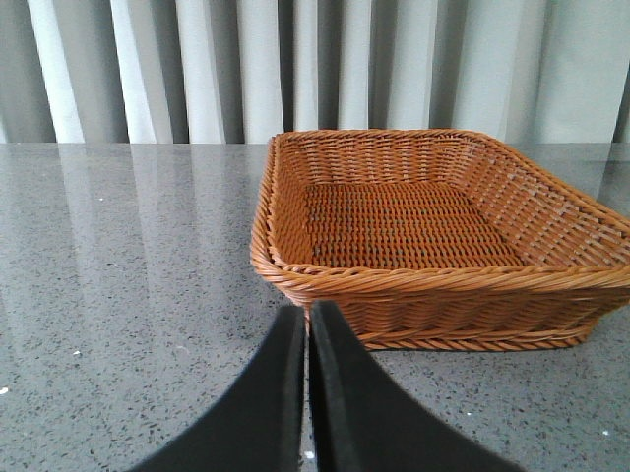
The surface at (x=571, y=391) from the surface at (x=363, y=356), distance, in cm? 23.7 cm
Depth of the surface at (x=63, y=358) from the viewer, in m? 0.295 m
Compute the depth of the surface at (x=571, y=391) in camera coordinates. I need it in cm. 26.8 cm
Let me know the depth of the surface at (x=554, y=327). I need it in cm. 29.4 cm
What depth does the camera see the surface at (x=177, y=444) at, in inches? 2.5 in
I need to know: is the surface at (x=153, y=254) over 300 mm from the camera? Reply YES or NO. YES
